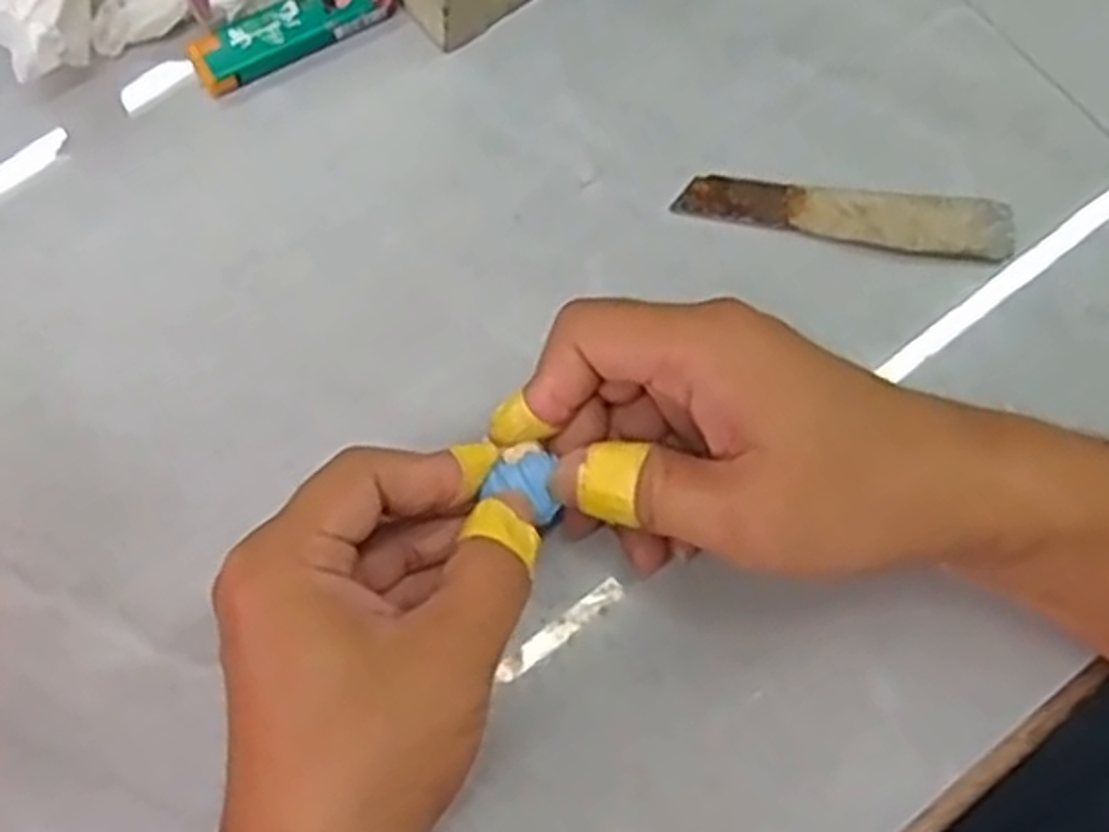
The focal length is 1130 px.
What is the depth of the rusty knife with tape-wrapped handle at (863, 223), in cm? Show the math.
Edge pixels: (674, 201), (1015, 234)
Physical span ≈ 12.4 cm
Span in pixels = sqrt((1015 - 674)^2 + (234 - 201)^2) = 343 px
Depth = focal length * physical span / span in pixels = 1130 * 12.4 / 343 = 40.9 cm
